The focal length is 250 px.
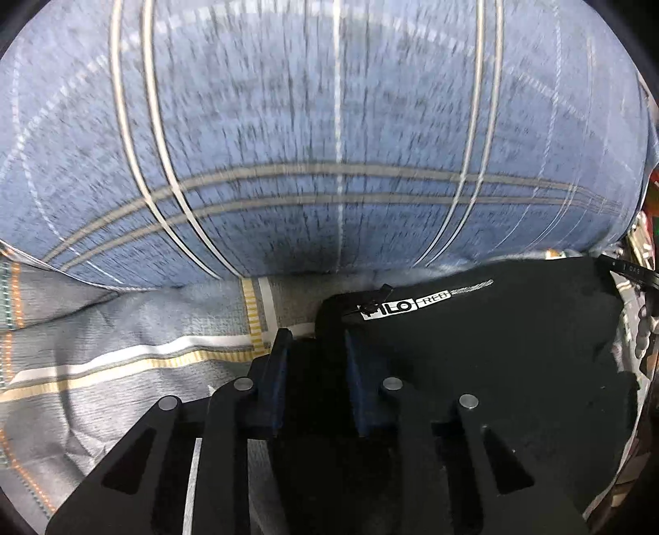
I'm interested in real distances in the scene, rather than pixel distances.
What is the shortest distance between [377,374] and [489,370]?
0.071 m

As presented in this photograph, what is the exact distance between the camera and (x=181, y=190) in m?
0.068

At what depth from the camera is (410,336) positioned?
0.113 meters

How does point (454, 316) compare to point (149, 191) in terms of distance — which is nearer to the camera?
point (149, 191)

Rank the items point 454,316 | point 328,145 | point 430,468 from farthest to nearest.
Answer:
point 454,316 > point 328,145 > point 430,468

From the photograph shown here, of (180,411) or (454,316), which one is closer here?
(180,411)

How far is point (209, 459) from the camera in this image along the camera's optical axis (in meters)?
0.043

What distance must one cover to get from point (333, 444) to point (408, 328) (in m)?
0.064

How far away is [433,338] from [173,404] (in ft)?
0.373

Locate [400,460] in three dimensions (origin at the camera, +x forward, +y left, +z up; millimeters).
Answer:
(45, -19, -44)

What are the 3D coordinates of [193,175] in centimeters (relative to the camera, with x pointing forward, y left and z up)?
(6.5, 3.7, 2.8)

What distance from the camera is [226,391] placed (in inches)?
2.62

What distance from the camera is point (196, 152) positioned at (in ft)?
0.192

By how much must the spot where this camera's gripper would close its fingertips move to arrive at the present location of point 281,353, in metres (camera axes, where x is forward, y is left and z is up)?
(-0.039, 0.014, 0.004)

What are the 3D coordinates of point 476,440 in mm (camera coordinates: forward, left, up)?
(44, -39, -42)

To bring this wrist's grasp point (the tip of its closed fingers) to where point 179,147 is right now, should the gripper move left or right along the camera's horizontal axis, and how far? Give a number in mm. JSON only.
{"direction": "left", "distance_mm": 38}

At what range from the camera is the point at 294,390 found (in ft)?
0.298

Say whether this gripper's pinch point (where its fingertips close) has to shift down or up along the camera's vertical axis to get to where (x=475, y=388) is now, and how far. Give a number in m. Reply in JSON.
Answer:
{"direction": "down", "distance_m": 0.022}

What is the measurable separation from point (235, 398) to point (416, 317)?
0.091m

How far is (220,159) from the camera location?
0.062 meters

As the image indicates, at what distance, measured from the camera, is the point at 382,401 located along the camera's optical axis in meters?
0.067

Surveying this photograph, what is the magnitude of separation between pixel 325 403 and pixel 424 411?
0.043 meters

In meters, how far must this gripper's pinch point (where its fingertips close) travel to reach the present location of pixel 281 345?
0.038

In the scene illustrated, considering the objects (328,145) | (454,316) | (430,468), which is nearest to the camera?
(430,468)

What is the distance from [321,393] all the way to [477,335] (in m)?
0.085

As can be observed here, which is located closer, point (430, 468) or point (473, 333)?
point (430, 468)

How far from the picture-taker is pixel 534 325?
4.36 inches
